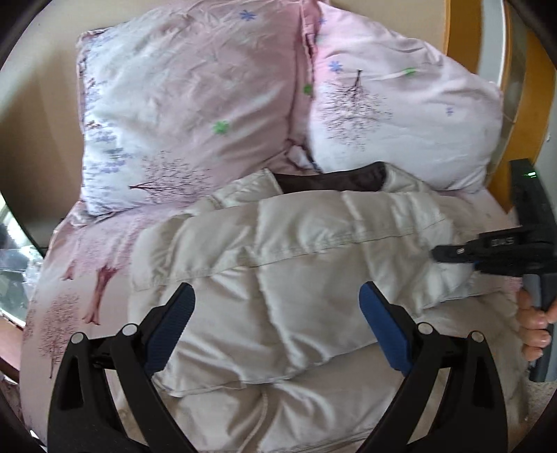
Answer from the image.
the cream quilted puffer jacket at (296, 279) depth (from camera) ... 0.167 meters
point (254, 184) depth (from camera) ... 0.299 meters
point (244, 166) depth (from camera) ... 0.317 meters
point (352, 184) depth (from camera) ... 0.331 meters
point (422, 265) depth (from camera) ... 0.178 meters
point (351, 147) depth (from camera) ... 0.332 meters
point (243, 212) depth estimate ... 0.207 meters
